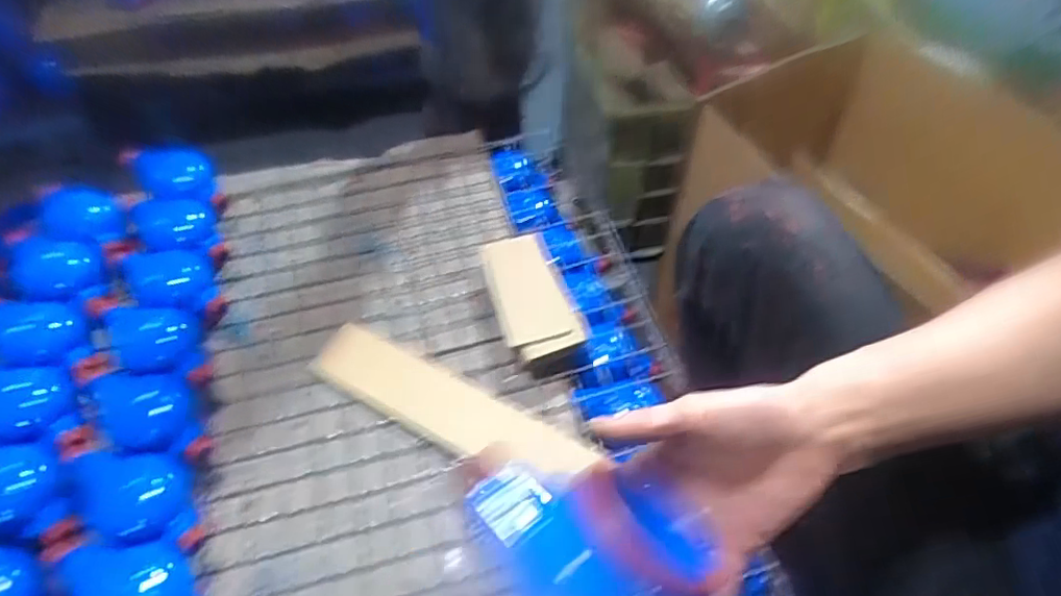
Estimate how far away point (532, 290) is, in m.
0.706
